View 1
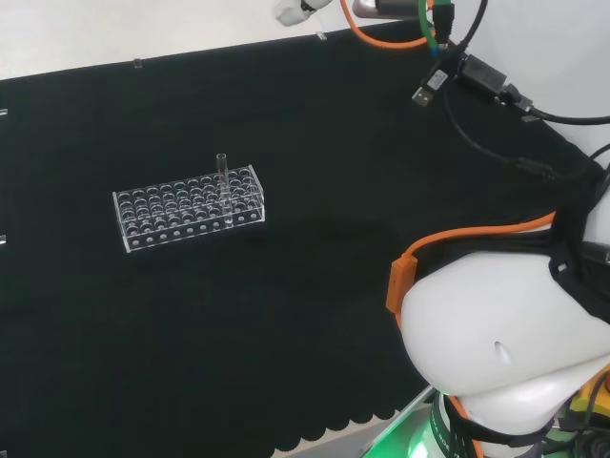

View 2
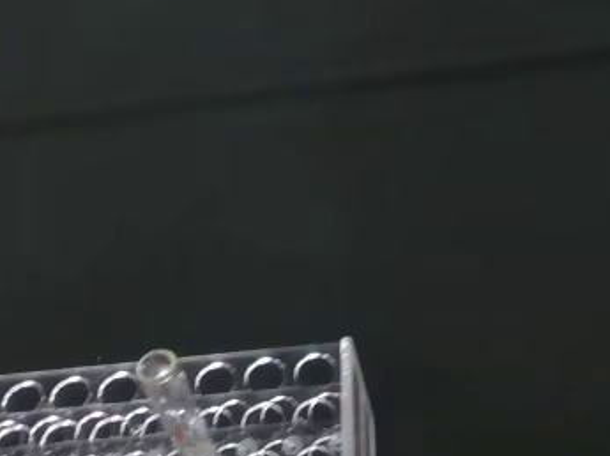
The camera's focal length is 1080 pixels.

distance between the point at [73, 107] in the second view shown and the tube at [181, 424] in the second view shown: 38.3 cm
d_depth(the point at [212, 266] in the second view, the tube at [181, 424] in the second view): 20.1 cm
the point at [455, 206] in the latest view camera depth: 64.2 cm
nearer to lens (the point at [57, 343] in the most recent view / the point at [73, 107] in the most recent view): the point at [57, 343] in the most recent view
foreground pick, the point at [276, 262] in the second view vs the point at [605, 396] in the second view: the point at [605, 396] in the second view
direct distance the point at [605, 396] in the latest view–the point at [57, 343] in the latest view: 30.6 cm
